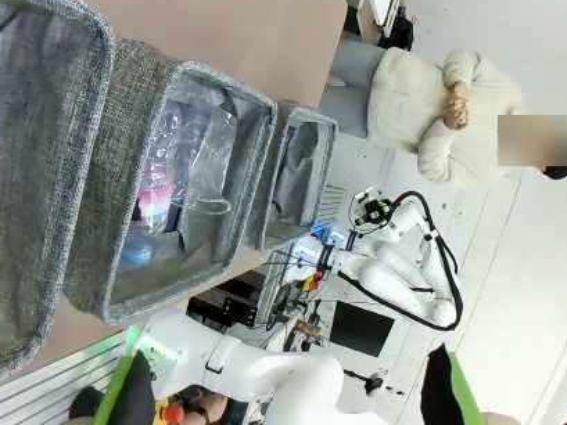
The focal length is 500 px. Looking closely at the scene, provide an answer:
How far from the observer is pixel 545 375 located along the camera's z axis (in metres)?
3.365

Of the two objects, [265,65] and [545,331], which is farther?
[545,331]

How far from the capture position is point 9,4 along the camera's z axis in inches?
9.88

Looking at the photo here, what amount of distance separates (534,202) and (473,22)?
1428mm

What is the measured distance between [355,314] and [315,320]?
1.331 ft

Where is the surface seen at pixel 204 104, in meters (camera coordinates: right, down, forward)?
(-0.090, -0.125, 0.566)

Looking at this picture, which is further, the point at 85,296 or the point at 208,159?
the point at 208,159

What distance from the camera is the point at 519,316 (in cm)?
346.8

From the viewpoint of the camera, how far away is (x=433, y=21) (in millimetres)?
3548

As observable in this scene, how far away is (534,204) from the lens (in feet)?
11.294

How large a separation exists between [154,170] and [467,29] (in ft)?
12.019

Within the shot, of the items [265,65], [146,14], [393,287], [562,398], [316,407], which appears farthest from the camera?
[562,398]

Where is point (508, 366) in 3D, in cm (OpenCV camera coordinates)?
(173.7, 116.0, 347.9)

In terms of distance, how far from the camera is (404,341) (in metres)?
3.386

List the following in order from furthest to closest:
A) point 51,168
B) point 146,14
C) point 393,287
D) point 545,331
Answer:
point 545,331, point 393,287, point 146,14, point 51,168

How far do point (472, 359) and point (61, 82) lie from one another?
12.676 ft

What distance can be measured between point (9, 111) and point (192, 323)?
2.458ft

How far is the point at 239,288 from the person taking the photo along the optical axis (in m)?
2.241

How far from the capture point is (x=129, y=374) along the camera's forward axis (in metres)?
0.122

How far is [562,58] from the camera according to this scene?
129.41 inches

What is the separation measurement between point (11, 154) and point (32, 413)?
1.767ft

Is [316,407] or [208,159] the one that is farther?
[316,407]

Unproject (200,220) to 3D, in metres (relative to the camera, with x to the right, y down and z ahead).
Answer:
(-0.104, 0.010, 0.627)
